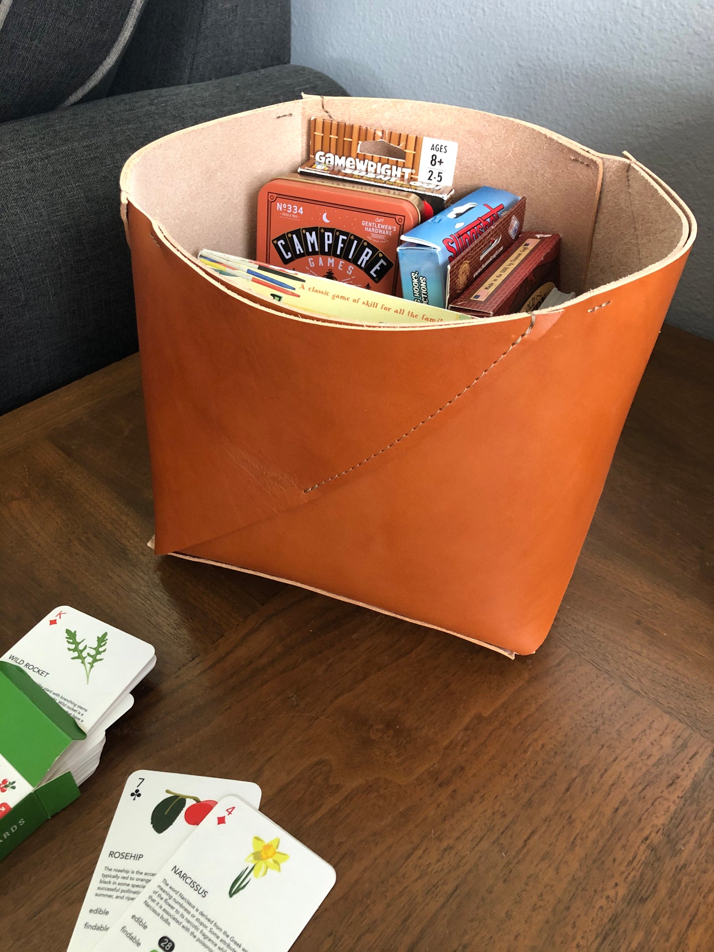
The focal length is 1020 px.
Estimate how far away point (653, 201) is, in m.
0.505
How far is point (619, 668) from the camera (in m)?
0.506
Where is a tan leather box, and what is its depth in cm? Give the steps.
Position in the image: (393, 405)
Endpoints: (141, 353), (626, 401)
Apparent size = sqrt((626 - 141)**2 + (401 - 353)**2) = 487 px
Real size ~ 22.9 cm
Distance = focal length * real size / apparent size = 1020 * 22.9 / 487 = 48.0 cm
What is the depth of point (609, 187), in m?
0.538
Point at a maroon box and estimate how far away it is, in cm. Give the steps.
Position in the image: (515, 278)
Endpoints: (464, 313), (560, 245)
Apparent size = sqrt((560 - 464)**2 + (313 - 245)**2) = 118 px
Real size ~ 6.3 cm
Distance = focal length * real size / apparent size = 1020 * 6.3 / 118 = 54.5 cm
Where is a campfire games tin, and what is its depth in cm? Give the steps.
Position in the image: (336, 229)
Endpoints: (258, 218), (428, 216)
Apparent size = sqrt((428 - 258)**2 + (218 - 216)**2) = 170 px
Real size ~ 9.6 cm
Distance = focal length * real size / apparent size = 1020 * 9.6 / 170 = 57.6 cm
